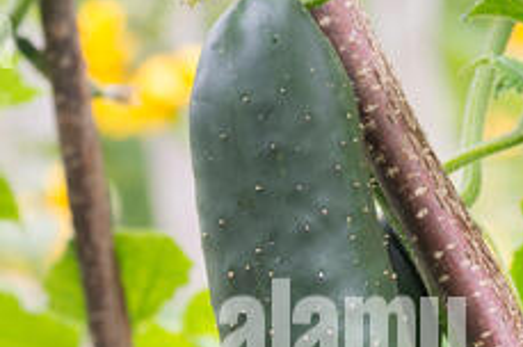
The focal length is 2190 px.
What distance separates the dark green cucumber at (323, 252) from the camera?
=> Looks like 54.8 cm.
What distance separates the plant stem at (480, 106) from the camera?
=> Looks like 65.1 cm.
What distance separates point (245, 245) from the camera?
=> Looks like 54.9 cm.
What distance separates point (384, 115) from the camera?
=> Looks like 57.4 cm.
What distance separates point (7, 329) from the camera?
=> Looks like 94.3 cm.
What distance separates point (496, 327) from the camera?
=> Looks like 57.2 cm.
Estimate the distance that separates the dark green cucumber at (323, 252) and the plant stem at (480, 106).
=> My estimate is 12.3 cm.
